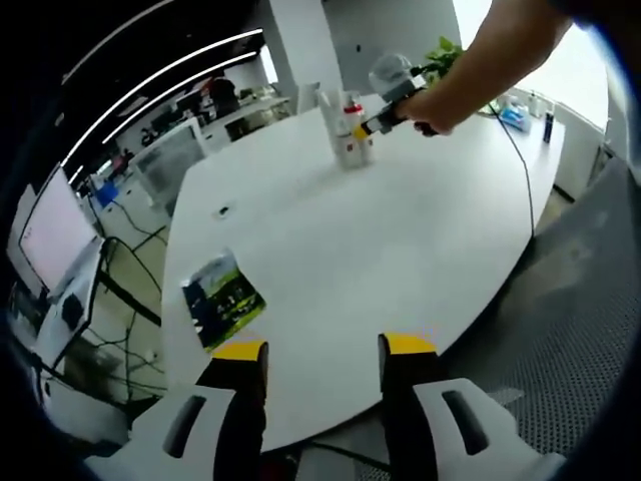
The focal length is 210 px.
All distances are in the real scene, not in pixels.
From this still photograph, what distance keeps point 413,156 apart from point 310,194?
258mm

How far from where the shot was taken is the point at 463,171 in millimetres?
363

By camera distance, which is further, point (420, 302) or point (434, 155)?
point (434, 155)

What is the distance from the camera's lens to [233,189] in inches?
20.56

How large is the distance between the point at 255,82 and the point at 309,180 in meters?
5.841

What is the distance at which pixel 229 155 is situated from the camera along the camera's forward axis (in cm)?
78.3

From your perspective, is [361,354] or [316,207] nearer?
[361,354]

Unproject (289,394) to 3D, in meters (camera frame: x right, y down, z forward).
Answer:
(-0.036, 0.161, 0.178)

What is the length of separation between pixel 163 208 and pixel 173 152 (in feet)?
1.111

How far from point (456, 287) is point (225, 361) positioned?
24.5 centimetres

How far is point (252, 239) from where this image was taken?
0.358m

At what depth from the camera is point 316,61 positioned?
6.852 feet

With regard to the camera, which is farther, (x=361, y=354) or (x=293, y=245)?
(x=293, y=245)

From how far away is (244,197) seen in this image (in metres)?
0.472

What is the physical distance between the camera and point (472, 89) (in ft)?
0.551

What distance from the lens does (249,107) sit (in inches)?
97.88

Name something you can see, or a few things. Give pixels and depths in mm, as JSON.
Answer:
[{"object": "skincare products", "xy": [349, 131], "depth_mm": 392}]

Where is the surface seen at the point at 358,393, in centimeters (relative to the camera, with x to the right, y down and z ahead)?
(3.3, 14.9, 16.7)
